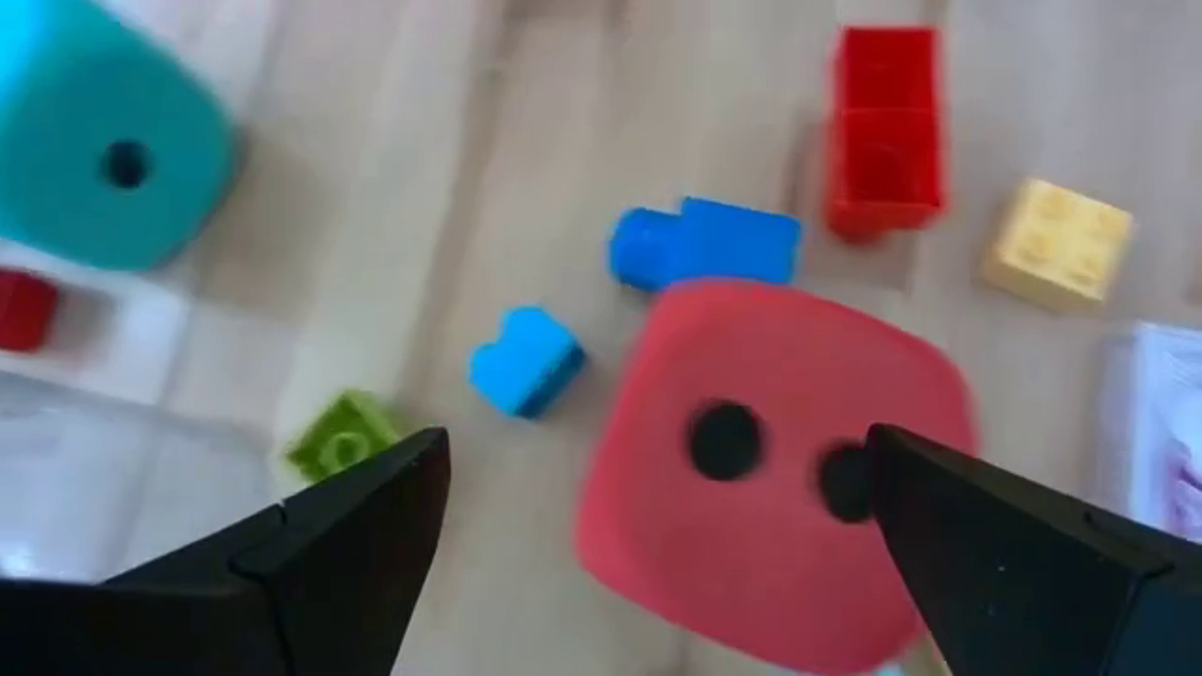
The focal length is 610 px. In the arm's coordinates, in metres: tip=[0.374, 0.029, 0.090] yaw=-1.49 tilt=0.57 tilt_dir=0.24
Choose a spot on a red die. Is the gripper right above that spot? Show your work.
Red die: pixel (769, 468)
Spot straight below the gripper: (664, 454)
Gap right in the picture ≈ 0.023 m
Gap up in the picture ≈ -0.003 m
Picture right, in the arm's axes = (cos(yaw), sin(yaw)) = (cos(-1.49), sin(-1.49)) = (0.081, -0.997)
Picture up, in the arm's axes = (-sin(yaw), cos(yaw)) = (0.997, 0.081)
Move = gap right × picture right + gap up × picture up = 0.023 × (0.081, -0.997) + (-0.003) × (0.997, 0.081) = (-0.001, -0.023) m
Goal = tip + move = (0.374, 0.029) + (-0.001, -0.023) = (0.373, 0.006) m
Length of the move = √((-0.001)² + (-0.023)²) = 0.023 m
Lined up (within 0.02 m)? 0.023 ≥ 0.02, so no
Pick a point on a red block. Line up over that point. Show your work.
Red block: pixel (887, 128)
Spot straight below the gripper: (664, 454)
Gap right in the picture ≈ 0.072 m
Gap up in the picture ≈ 0.100 m
Picture right, in the arm's axes = (cos(yaw), sin(yaw)) = (cos(-1.49), sin(-1.49)) = (0.081, -0.997)
Picture up, in the arm's axes = (-sin(yaw), cos(yaw)) = (0.997, 0.081)
Move = gap right × picture right + gap up × picture up = 0.072 × (0.081, -0.997) + 0.100 × (0.997, 0.081) = (0.106, -0.064) m
Goal = tip + move = (0.374, 0.029) + (0.106, -0.064) = (0.480, -0.035) m
Length of the move = √(0.106² + (-0.064)²) = 0.124 m
Lined up to begin with (within 0.02 m)? 0.124 ≥ 0.02, so no
